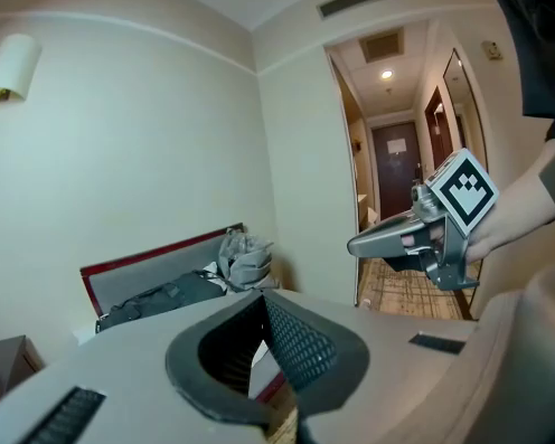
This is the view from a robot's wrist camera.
Looking at this photo, what's the depth of pixel 400,138 (centimetres)? Just the number.
253

How far is pixel 323,218 from me, looking through this camera (centimetres)? Just the number.
127

Pixel 119,298 or pixel 263,75: which one is nearer the camera?
pixel 119,298

checking depth order, pixel 348,78 or pixel 181,122 nearer the camera?
pixel 181,122

Report the point-to-point distance between pixel 323,218 and pixel 400,138. (Unit: centimetres) Just the number.
268

please estimate depth for pixel 240,289
(Unit: centimetres) Just the number.
75

